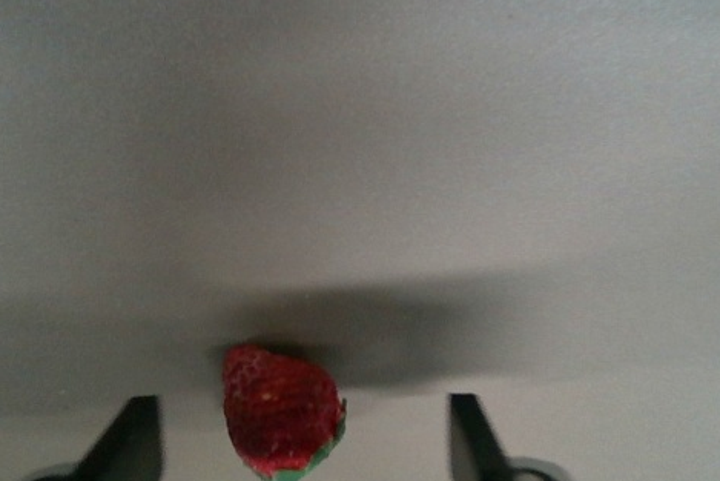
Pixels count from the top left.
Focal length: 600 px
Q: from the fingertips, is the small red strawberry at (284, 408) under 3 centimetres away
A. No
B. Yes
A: B.
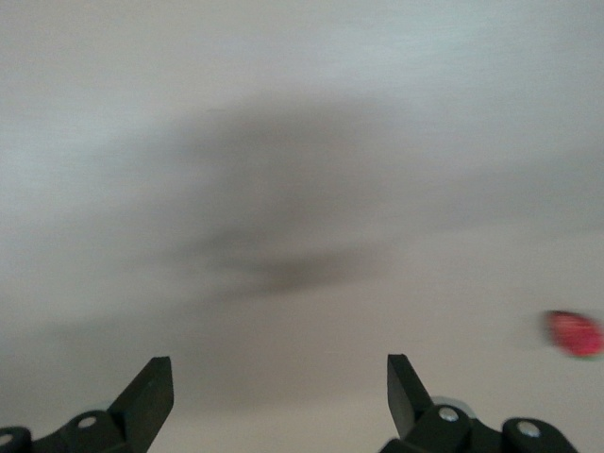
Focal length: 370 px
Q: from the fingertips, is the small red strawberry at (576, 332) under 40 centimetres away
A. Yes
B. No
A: A.
